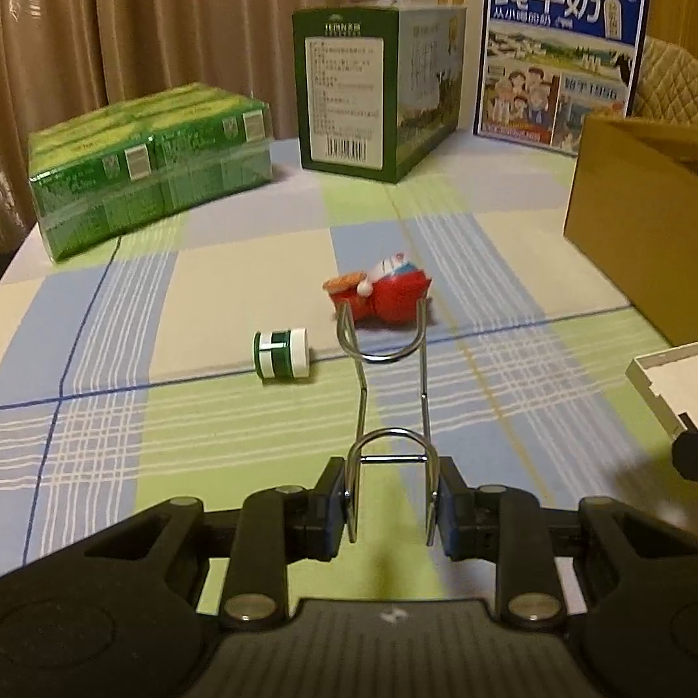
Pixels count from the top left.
To tow the green shrink-wrapped pack toward the nearer side edge of the picture, do you pull it right?
no
Suppose two copies of the green shrink-wrapped pack slid sideways at the same speed in opposite directions. Which way, right or left, is the one that exits the photo last going?
right
